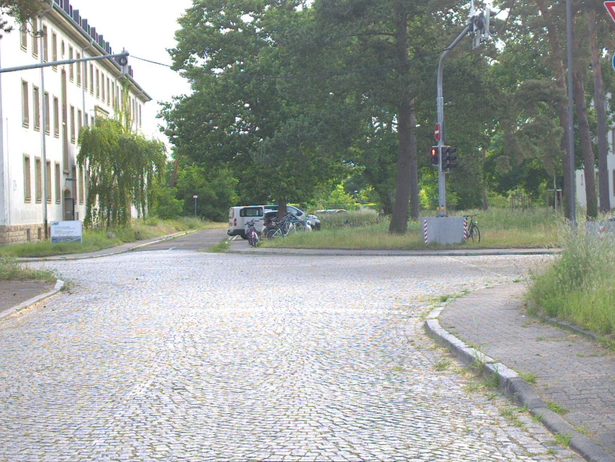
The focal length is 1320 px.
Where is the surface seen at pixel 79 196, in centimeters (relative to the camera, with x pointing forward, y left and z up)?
(7389, 1279, 194)

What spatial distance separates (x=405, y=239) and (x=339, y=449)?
37.5 meters

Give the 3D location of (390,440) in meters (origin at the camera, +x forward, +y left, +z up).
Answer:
(8.79, -0.55, -1.39)

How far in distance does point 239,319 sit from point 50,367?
5184mm

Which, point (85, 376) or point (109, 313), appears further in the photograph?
point (109, 313)

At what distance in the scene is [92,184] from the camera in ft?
255

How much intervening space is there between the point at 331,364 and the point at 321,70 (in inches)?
1560

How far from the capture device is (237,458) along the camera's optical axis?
26.6 feet

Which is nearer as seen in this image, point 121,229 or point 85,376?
point 85,376

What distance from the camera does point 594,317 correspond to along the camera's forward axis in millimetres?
14291

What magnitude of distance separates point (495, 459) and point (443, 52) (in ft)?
142

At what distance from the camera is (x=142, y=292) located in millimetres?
24898

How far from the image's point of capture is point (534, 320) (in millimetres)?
16607

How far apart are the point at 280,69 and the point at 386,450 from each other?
2137 inches

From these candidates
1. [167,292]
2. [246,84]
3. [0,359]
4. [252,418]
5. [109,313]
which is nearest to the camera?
[252,418]

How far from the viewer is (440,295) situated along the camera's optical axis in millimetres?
23194

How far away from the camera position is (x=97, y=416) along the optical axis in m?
9.91

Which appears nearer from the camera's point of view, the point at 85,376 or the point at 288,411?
the point at 288,411

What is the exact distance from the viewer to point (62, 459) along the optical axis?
816cm

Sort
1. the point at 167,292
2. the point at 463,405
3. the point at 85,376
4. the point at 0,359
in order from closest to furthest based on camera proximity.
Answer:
the point at 463,405 → the point at 85,376 → the point at 0,359 → the point at 167,292

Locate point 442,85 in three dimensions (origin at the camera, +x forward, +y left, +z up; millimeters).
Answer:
(47992, -4926, 5268)

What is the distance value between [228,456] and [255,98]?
55082mm

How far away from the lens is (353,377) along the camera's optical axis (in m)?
12.0
